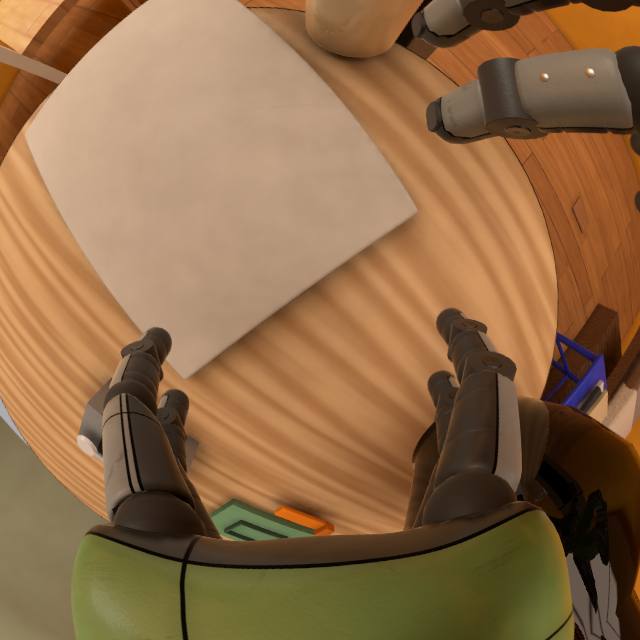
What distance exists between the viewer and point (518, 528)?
2.2 cm

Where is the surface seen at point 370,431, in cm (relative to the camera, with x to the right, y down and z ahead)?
(5.8, 12.8, 29.4)

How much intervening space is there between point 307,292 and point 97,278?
21.5 cm

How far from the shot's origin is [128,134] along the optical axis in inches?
6.10

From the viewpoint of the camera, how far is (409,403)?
28.4cm

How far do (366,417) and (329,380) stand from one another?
67 millimetres

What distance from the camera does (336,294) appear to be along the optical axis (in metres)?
0.236

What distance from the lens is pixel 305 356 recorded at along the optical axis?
0.835 ft

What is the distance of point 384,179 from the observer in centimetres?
18.8

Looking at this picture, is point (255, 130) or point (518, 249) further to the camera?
point (518, 249)

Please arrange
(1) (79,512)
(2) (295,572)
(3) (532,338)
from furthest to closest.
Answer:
(1) (79,512) > (3) (532,338) > (2) (295,572)

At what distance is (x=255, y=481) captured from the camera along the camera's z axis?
0.316m

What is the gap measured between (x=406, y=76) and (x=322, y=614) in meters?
0.300

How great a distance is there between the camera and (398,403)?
283mm

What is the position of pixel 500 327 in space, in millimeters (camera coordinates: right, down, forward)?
(201, 8, 261)

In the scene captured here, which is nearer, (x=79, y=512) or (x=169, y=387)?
(x=169, y=387)

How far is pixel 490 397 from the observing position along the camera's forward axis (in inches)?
2.28

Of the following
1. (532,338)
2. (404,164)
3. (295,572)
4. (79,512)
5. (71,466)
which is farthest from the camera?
(79,512)

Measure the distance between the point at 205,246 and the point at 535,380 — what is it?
429 mm

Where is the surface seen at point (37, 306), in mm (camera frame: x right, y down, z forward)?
(-351, -17, 211)

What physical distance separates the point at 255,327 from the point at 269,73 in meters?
0.219

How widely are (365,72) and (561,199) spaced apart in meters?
1.477

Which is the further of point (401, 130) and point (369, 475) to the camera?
point (369, 475)
